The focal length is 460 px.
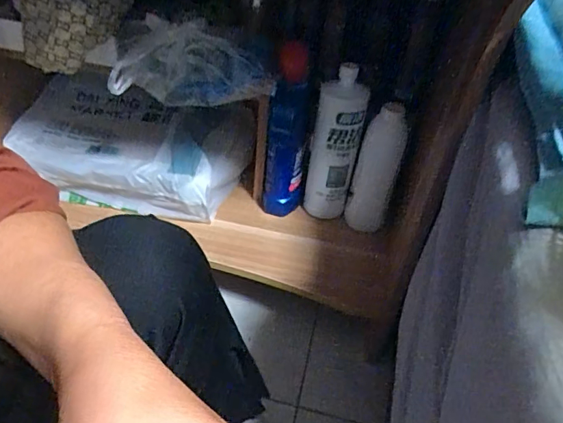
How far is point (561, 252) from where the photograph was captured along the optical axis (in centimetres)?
29.8

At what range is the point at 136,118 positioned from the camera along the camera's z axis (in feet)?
2.938

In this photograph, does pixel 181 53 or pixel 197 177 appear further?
pixel 197 177

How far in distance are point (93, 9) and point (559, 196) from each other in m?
0.620

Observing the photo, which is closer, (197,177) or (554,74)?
(554,74)

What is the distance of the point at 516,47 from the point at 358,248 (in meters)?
0.398

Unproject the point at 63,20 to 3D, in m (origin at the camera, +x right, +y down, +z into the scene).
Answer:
(-0.299, -0.260, 0.627)

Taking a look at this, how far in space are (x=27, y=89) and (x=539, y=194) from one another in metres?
0.882

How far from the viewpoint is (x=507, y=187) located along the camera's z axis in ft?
1.222

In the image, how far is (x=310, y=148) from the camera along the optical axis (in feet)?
2.499

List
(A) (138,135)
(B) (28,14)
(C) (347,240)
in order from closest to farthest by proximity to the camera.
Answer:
(B) (28,14) → (C) (347,240) → (A) (138,135)

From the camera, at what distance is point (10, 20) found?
0.714 metres

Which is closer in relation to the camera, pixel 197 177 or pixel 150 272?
pixel 150 272

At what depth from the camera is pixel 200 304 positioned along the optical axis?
0.370m

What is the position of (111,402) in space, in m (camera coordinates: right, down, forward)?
(-0.062, 0.069, 0.157)

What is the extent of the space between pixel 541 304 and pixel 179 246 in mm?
245

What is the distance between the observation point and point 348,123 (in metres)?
0.728

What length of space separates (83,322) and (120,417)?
0.050 meters

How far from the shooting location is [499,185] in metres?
0.384

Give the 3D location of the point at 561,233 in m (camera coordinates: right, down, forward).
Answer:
(0.180, 0.015, 0.308)

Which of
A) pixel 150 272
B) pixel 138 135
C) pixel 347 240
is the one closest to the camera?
pixel 150 272

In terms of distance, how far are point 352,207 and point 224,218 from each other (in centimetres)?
22.9

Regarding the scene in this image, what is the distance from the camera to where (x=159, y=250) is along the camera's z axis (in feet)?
1.146
